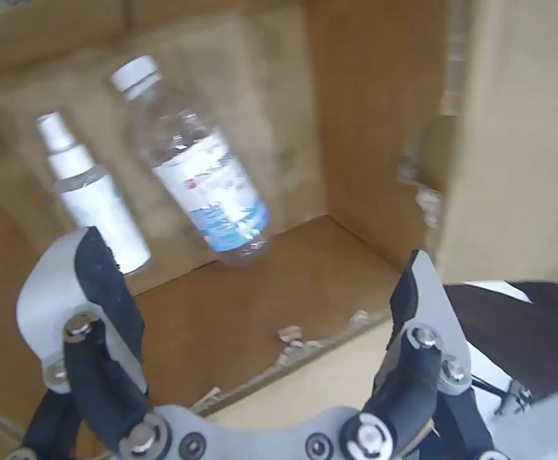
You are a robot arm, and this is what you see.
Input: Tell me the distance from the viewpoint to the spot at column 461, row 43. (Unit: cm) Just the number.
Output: 15.3
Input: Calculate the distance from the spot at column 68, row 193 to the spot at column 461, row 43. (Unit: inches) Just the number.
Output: 10.4
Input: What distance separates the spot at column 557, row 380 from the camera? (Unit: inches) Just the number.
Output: 24.3
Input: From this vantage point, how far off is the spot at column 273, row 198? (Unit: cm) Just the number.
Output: 32.7
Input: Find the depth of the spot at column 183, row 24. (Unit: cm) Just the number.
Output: 22.2
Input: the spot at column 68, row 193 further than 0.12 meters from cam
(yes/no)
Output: Yes
